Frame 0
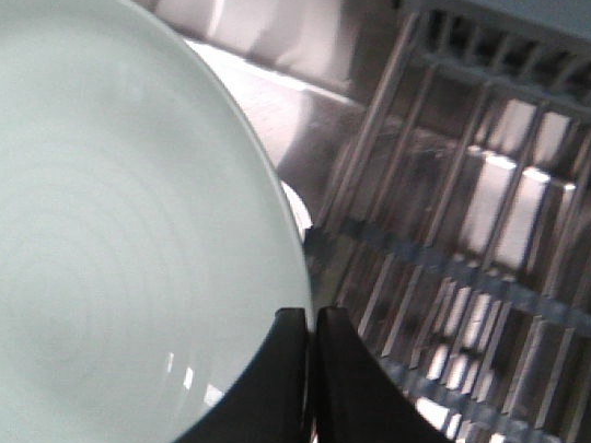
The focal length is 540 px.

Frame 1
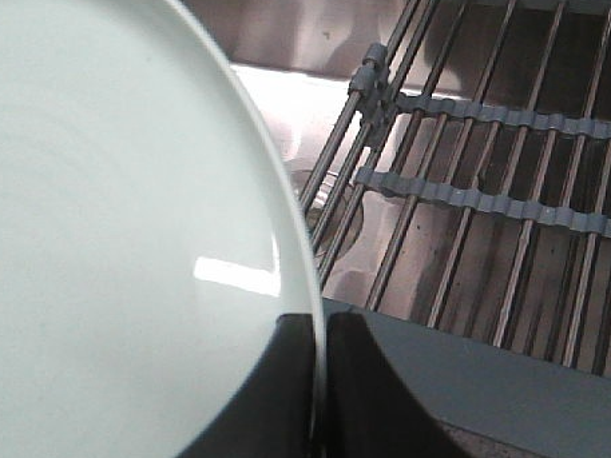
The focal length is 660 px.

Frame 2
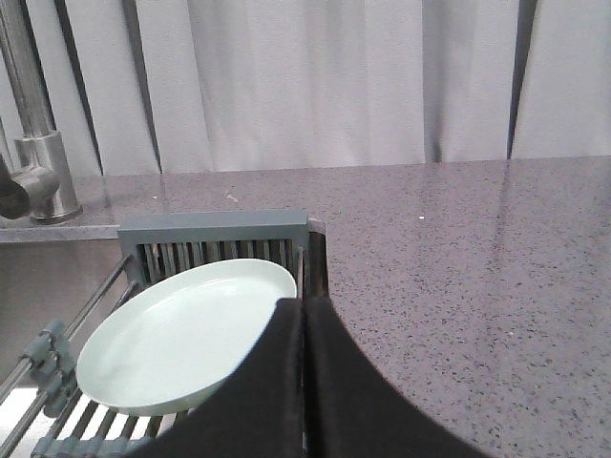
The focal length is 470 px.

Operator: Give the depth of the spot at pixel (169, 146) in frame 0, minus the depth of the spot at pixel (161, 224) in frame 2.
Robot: -13.6 inches.
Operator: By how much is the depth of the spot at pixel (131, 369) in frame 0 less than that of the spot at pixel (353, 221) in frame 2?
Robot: 13.2 inches.
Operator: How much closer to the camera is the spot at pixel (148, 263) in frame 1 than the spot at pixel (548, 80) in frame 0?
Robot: 5.4 inches.
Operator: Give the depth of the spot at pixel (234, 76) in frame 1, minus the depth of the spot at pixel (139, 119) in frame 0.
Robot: -0.8 inches.
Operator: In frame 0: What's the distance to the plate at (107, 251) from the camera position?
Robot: 6.3 inches.
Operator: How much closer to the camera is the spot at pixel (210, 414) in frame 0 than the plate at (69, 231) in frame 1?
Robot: 3.0 inches.
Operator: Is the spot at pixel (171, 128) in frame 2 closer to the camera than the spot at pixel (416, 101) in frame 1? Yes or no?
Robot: No.
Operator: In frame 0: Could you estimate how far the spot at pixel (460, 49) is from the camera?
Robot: 11.4 inches.
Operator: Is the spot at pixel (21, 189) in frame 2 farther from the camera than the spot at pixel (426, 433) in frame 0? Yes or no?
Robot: Yes.
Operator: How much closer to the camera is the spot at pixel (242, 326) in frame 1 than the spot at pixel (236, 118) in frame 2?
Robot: 20.1 inches.
